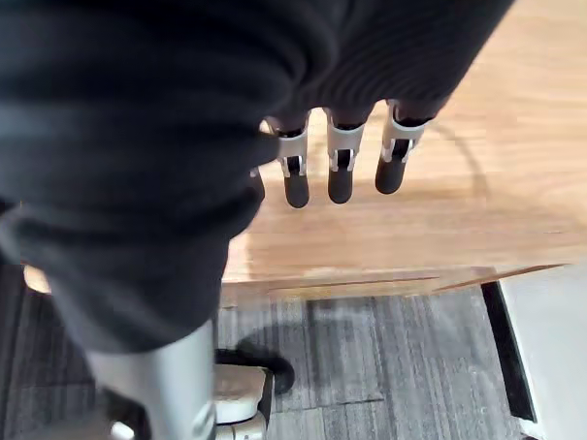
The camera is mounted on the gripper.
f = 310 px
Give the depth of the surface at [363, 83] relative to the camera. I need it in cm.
10.0 centimeters

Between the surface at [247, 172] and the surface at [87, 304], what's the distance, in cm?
6.9 centimeters

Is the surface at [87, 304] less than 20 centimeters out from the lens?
yep

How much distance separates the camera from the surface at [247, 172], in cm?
7.5 centimeters

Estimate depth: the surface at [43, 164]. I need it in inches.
2.3 inches

